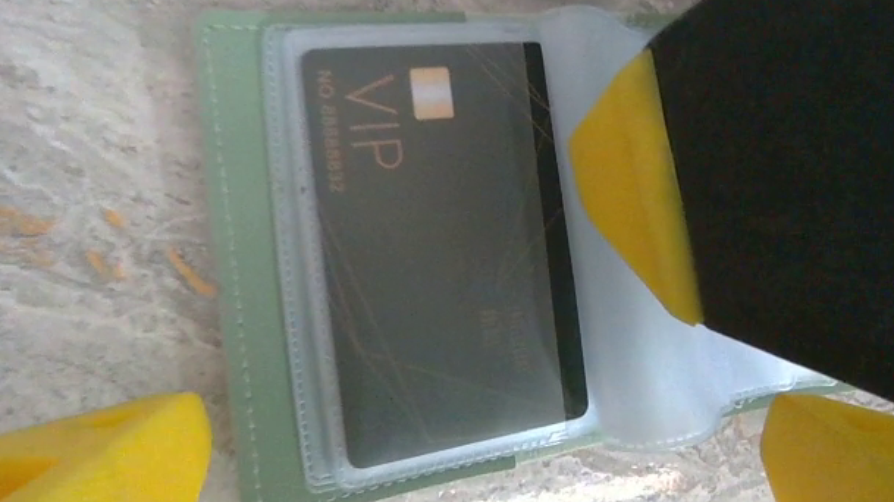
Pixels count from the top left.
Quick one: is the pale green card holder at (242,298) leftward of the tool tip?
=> yes
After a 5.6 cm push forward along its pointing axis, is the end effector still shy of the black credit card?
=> no
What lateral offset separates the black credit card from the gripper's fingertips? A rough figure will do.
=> 1 cm left
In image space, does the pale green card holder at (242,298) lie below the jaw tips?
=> no
